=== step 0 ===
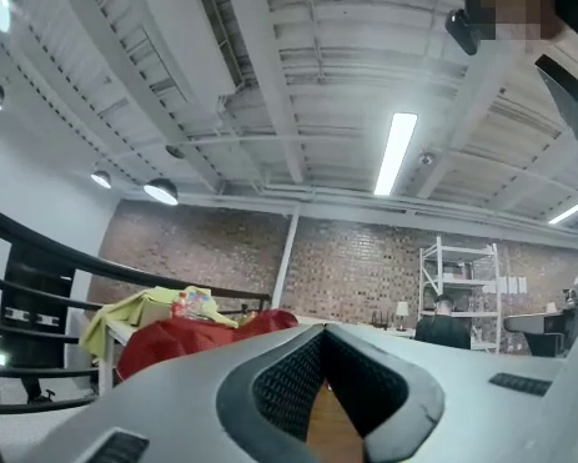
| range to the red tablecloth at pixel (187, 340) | 1.9 ft. |
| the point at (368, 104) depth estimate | 5.3 ft. |
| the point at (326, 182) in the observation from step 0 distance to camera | 10.6 ft. |
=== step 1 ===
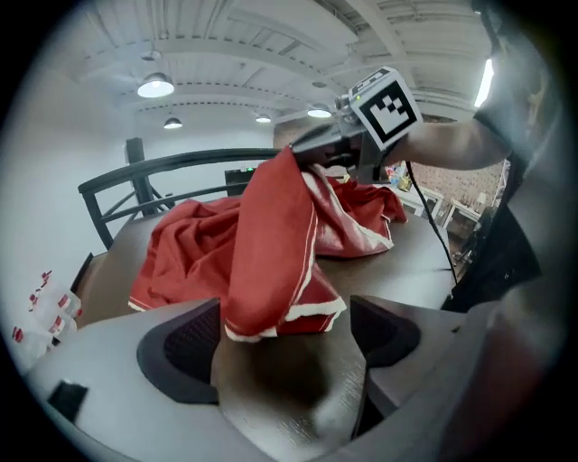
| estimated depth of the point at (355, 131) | 0.4 ft. |
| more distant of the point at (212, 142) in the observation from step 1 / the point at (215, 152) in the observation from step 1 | The point at (212, 142) in the observation from step 1. |
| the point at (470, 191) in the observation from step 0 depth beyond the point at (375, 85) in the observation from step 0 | 2.6 ft. |
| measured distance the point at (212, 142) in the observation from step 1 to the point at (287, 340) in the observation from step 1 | 19.9 ft. |
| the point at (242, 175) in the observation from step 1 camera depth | 19.2 ft. |
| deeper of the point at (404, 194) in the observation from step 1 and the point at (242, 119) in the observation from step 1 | The point at (242, 119) in the observation from step 1. |
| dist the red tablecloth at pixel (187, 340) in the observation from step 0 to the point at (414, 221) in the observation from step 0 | 10.7 ft. |
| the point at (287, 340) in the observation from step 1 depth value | 0.4 ft. |
